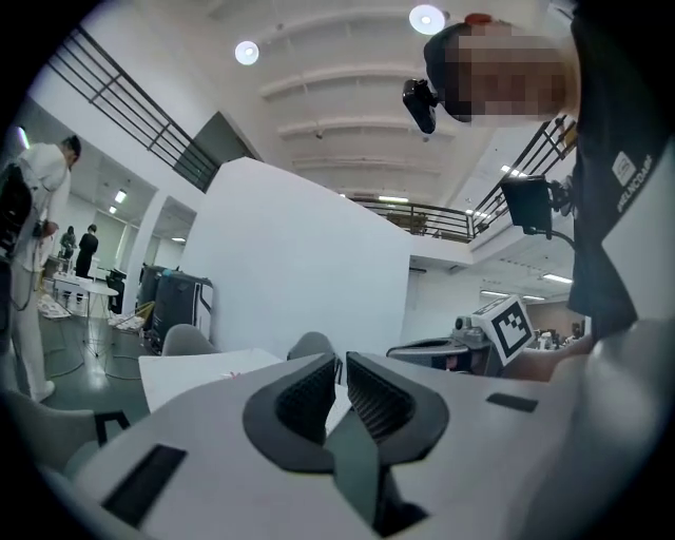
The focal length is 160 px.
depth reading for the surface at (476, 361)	0.15 m
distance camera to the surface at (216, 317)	1.85 m
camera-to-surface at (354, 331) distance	1.57 m
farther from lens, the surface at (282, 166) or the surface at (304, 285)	The surface at (282, 166)
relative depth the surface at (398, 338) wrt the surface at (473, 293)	-2.04 m
